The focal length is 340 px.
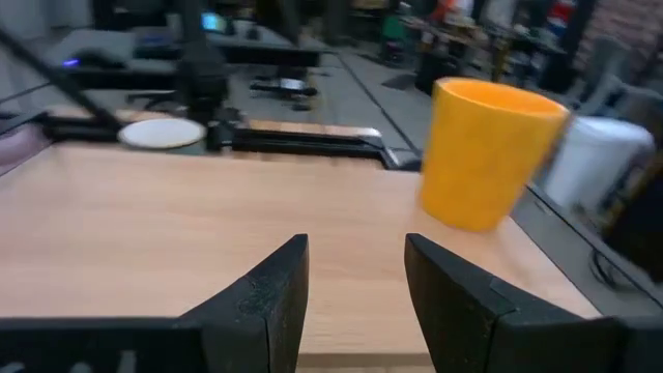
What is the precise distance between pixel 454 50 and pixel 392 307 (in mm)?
4898

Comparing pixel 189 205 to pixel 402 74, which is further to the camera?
pixel 402 74

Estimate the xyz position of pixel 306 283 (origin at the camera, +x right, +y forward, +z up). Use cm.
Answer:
(-0.6, 9.4, -2.7)

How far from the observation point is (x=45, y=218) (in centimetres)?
21.8

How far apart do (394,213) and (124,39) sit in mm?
1233

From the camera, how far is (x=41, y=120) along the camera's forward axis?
278mm

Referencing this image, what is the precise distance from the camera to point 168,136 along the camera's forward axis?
0.409 m

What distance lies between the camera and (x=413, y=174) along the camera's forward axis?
1.110 ft

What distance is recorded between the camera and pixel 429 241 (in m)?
0.097

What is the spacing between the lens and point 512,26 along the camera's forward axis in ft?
12.506

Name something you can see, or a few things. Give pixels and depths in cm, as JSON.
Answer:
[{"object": "orange mug", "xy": [487, 155], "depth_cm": 22.9}]

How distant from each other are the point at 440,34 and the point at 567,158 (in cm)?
285.7

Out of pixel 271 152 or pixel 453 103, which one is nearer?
pixel 453 103

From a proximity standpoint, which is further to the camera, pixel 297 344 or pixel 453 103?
pixel 453 103

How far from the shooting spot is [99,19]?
3.255 meters

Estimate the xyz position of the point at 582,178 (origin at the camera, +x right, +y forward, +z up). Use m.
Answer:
(1.744, 2.278, 0.063)

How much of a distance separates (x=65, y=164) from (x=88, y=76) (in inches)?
27.93

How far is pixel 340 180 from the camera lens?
1.010 feet
